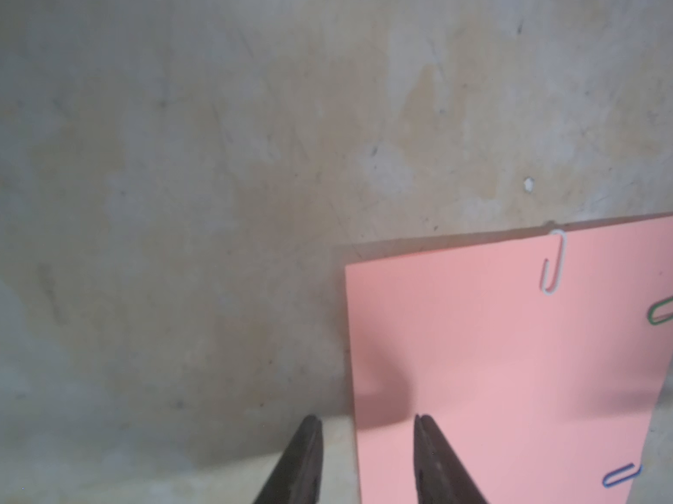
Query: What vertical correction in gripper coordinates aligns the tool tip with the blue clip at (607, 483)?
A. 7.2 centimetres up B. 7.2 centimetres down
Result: B
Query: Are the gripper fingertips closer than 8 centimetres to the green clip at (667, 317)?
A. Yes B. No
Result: B
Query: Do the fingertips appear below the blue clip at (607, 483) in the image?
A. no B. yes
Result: A
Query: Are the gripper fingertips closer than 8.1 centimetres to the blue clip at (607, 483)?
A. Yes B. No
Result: B
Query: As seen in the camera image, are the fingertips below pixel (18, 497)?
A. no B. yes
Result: A
